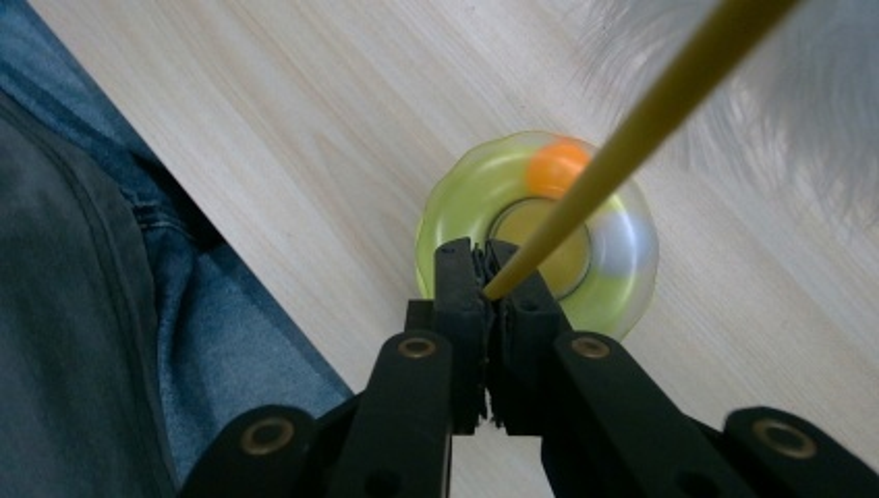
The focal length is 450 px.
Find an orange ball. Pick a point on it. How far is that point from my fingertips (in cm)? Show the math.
Where the fingertips would meet: at (474, 275), depth ≈ 11.2 cm
Orange ball: at (560, 164), depth ≈ 16.2 cm
Forward = object depth − fingertip depth = 16.2 − 11.2 = 5.0 cm
Right of the fingertips ≈ 3.5 cm
Down from the fingertips ≈ -3.7 cm
Straight-line distance = √(forward² + right² + down²) = √(5.0² + 3.5² + (-3.7)²) = 7.1 cm
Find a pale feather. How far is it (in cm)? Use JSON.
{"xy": [819, 115], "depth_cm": 21.1}
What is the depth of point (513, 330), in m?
0.080
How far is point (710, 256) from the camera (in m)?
0.208
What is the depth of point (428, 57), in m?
0.216
